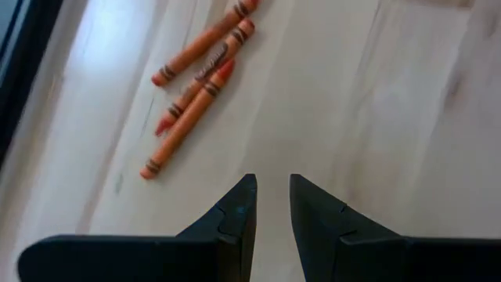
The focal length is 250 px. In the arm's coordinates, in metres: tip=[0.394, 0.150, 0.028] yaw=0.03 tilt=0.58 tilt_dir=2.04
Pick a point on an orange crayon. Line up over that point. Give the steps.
Orange crayon: pixel (183, 126)
Going straight down, the gripper lands at: (287, 187)
Error right in the image: about -0.061 m
Error up in the image: about 0.036 m
Image right, in the arm's axes = (cos(yaw), sin(yaw)) = (cos(0.03), sin(0.03)) = (1.000, 0.030)
Image up, in the arm's axes = (-sin(yaw), cos(yaw)) = (-0.030, 1.000)
Move = error right * image right + error up * image up = -0.061 * (1.000, 0.030) + 0.036 * (-0.030, 1.000) = (-0.062, 0.034) m
New position = tip + move = (0.394, 0.150) + (-0.062, 0.034) = (0.332, 0.184) m
Distance to move = sqrt((-0.062)^2 + 0.034^2) = 0.071 m
Lined up before moving (within 0.02 m)? 0.071 >= 0.02, so no
